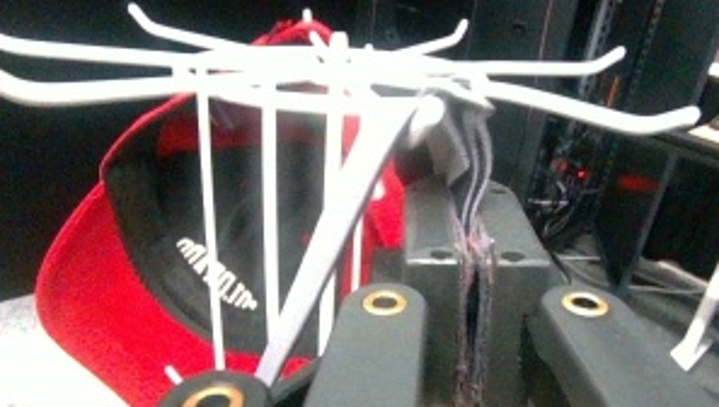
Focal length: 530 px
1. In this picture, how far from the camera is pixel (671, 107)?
144.3 cm.
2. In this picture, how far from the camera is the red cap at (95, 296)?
37.0 cm.
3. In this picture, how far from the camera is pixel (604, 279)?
187.0 cm.
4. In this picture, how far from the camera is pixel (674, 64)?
147.2 cm.
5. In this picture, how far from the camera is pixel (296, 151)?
37.3 cm.
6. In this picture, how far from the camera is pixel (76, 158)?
131.4 cm.
